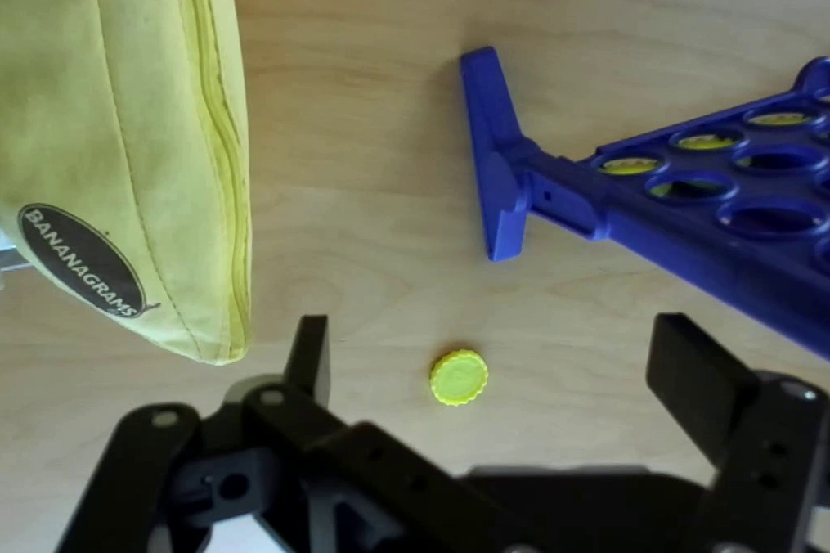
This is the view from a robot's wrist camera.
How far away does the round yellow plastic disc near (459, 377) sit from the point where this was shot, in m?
The round yellow plastic disc near (459, 377) is at a depth of 0.317 metres.
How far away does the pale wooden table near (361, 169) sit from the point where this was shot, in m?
The pale wooden table near (361, 169) is at a depth of 0.264 metres.
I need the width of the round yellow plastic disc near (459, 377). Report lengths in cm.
The width of the round yellow plastic disc near (459, 377) is 3.2 centimetres.
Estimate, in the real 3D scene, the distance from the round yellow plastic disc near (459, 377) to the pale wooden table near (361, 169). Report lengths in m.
The real-world distance between the round yellow plastic disc near (459, 377) and the pale wooden table near (361, 169) is approximately 0.125 metres.
